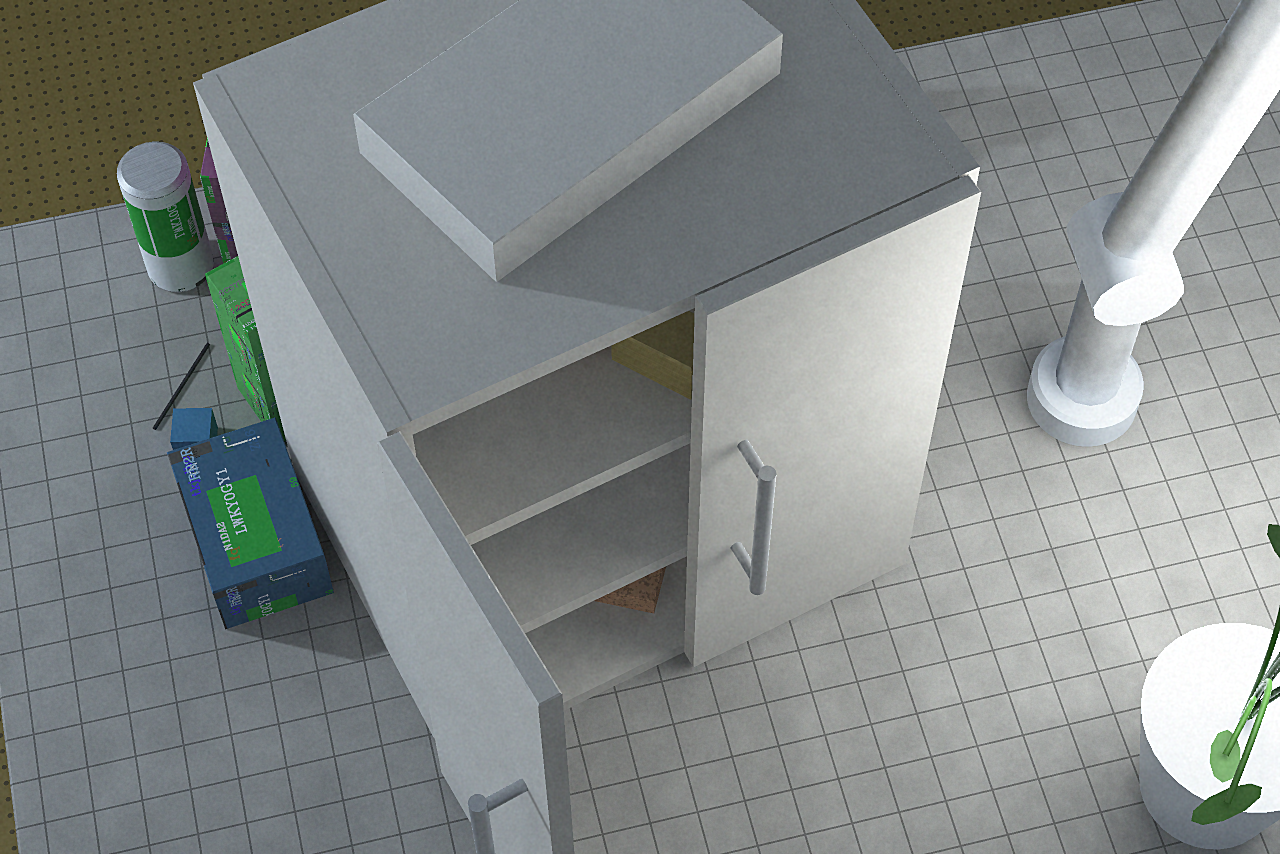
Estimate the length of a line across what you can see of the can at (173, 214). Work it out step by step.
Physical size: about 5.2 cm
Opposite edges: (133, 226), (199, 207)
Size in the image = sqrt((199 - 133)^2 + (226 - 207)^2) = 69 px
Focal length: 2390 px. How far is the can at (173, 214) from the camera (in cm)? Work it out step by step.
Depth = focal length * physical size / size in the image = 2390 * 5.2 / 69 = 180.1 cm
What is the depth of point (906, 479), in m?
1.64
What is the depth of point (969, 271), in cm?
190.1
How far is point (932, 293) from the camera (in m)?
1.44
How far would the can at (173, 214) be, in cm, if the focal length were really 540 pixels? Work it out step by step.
Depth = focal length * physical size / size in the image = 540 * 5.2 / 69 = 40.7 cm
